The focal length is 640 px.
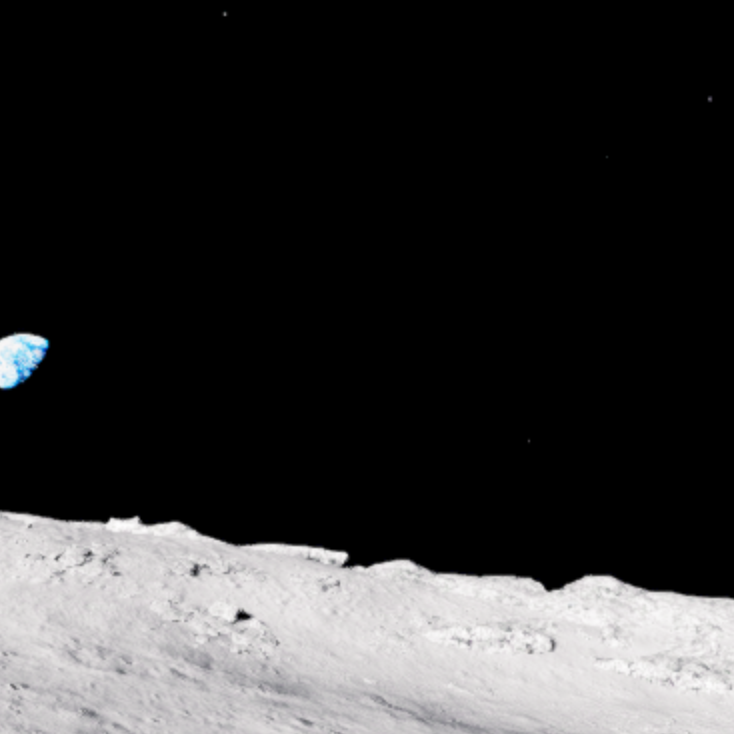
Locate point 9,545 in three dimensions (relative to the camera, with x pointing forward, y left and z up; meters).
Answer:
(58.38, 30.89, -16.39)

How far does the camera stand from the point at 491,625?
56.3 m

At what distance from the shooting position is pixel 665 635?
60257mm

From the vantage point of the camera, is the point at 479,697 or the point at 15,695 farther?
the point at 479,697

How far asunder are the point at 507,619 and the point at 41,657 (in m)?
42.9

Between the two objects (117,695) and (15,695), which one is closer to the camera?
(15,695)

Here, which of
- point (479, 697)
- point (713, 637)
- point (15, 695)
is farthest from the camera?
point (713, 637)

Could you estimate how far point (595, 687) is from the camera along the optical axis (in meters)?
48.4

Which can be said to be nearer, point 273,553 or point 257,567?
point 257,567

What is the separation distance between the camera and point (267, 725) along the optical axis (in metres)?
30.0

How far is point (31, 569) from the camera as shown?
173 ft

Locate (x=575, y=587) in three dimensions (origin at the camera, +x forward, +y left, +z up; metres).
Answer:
(71.88, -25.31, -27.17)

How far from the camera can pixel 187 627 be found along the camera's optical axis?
47115 millimetres

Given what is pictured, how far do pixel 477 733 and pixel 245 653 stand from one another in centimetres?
1803

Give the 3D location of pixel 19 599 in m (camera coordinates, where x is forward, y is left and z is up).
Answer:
(46.65, 24.41, -17.07)

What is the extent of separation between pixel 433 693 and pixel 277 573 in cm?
2381

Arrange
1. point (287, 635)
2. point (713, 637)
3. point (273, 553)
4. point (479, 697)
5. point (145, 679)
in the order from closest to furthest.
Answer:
point (145, 679) < point (479, 697) < point (287, 635) < point (713, 637) < point (273, 553)

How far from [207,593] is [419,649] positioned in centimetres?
1890

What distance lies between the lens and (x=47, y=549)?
57.6m

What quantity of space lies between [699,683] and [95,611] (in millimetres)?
48741

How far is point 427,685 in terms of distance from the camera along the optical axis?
45647 mm

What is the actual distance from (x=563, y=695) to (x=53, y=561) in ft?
142

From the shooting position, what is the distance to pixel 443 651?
5297 centimetres
